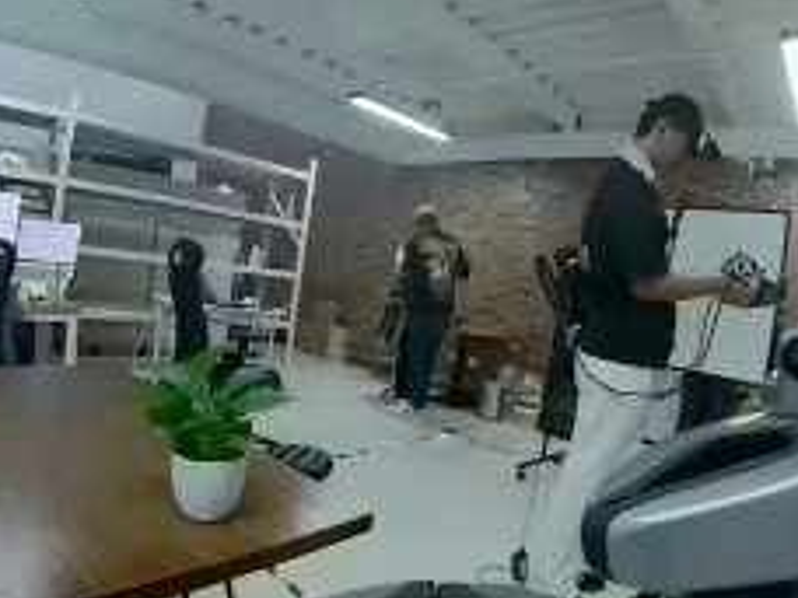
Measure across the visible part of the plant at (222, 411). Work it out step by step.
Physical size ≈ 12.9 cm
Edge pixels: (176, 365), (248, 436)
Size in pixels = √((248 - 176)² + (436 - 365)²) = 101 px
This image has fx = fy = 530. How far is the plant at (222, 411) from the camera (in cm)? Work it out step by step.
Depth = focal length × physical size / size in pixels = 530 × 12.9 / 101 = 67.7 cm
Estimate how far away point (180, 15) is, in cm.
340.4
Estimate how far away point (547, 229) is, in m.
4.761
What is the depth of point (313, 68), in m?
4.316
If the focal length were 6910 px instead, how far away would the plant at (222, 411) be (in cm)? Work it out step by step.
Depth = focal length × physical size / size in pixels = 6910 × 12.9 / 101 = 882.6 cm
